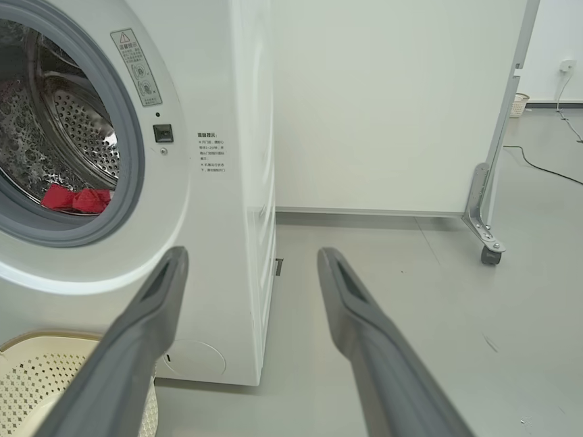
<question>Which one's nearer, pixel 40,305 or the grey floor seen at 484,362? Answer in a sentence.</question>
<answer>That would be pixel 40,305.</answer>
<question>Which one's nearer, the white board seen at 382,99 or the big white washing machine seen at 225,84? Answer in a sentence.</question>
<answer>That would be the big white washing machine.</answer>
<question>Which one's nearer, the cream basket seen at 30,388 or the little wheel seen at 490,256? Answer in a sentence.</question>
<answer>That would be the cream basket.</answer>
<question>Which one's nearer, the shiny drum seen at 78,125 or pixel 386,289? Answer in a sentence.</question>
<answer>That would be the shiny drum seen at 78,125.</answer>
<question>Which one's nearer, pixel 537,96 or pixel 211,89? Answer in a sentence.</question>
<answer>That would be pixel 211,89.</answer>
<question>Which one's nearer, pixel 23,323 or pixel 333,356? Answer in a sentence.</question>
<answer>That would be pixel 23,323.</answer>
